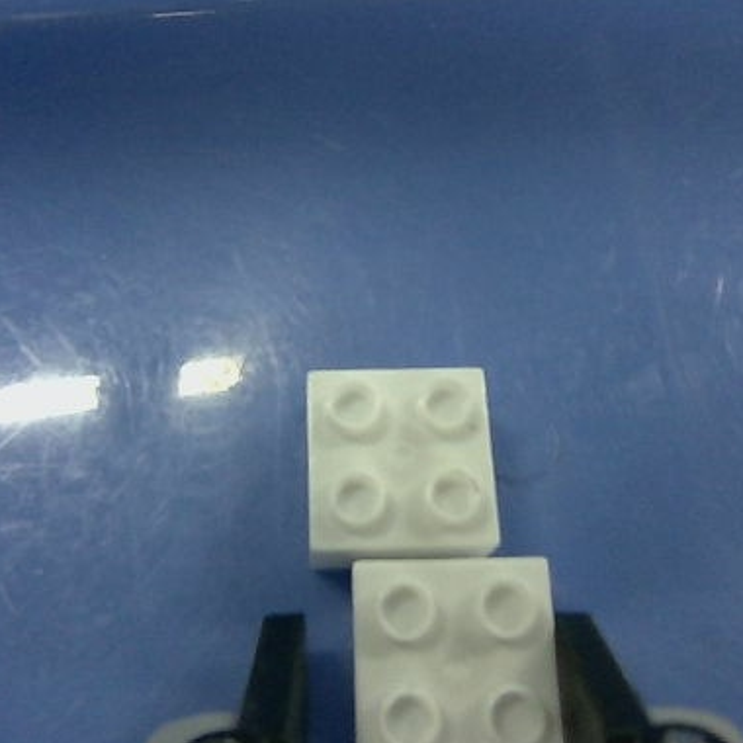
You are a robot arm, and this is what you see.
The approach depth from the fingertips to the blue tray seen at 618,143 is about 5.6 cm.
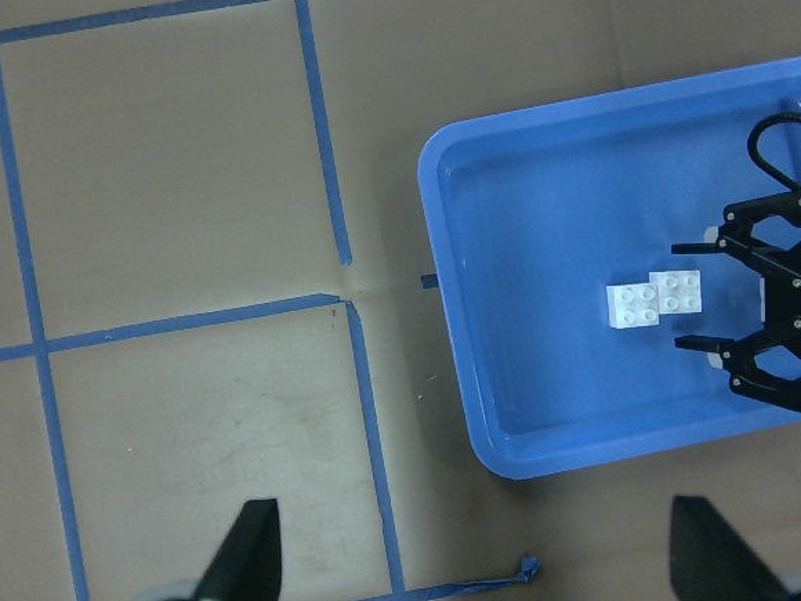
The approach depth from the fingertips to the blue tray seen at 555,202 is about 34.9 cm.
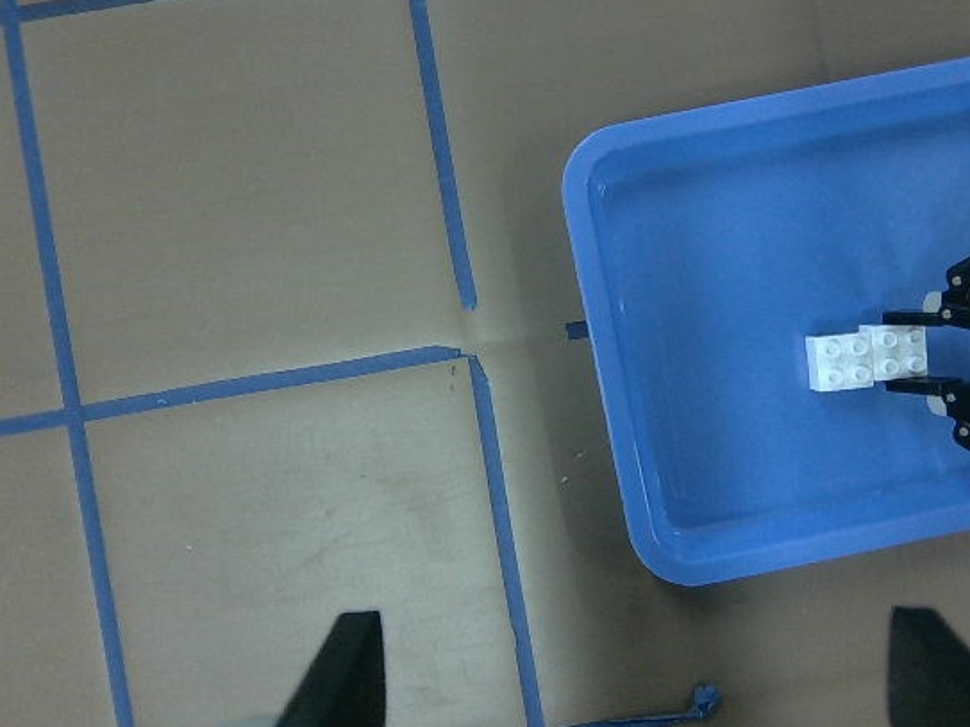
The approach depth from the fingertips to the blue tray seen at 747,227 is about 35.0 cm.
